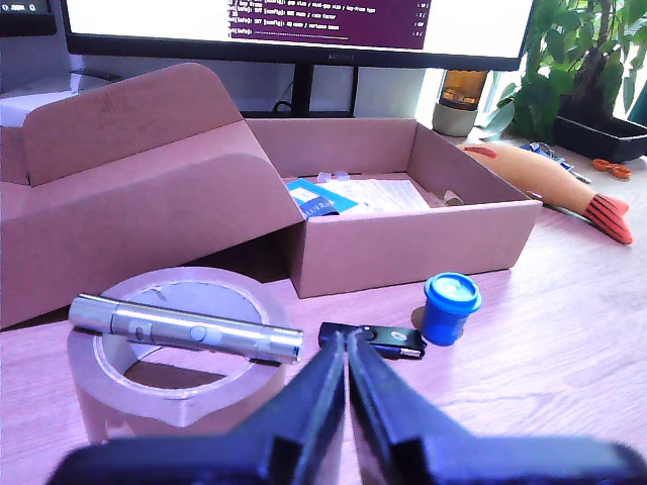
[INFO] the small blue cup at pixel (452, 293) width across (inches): 1.2
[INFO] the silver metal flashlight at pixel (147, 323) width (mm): 16
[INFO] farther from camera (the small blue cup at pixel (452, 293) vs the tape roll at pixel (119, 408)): small blue cup
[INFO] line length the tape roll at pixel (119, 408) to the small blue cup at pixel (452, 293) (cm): 20.2
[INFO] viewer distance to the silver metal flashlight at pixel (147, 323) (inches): 8.4
